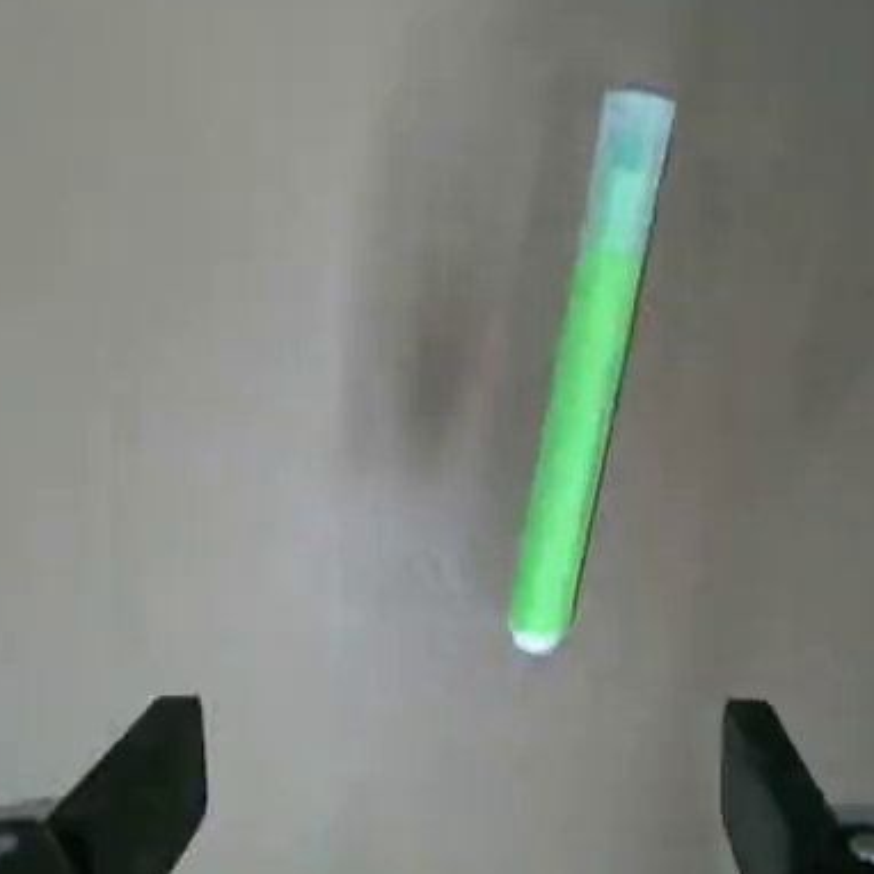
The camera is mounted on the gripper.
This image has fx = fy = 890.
**by how far is the green pen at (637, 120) above or below the gripper axis in the wrist cam image
Answer in millimeters.**
up by 111

**how far forward along the approach axis is the green pen relative to the finger tips
Answer in millimeters. Leave out the unit.**
50

**Camera view: the green pen left or right of the gripper?**
right

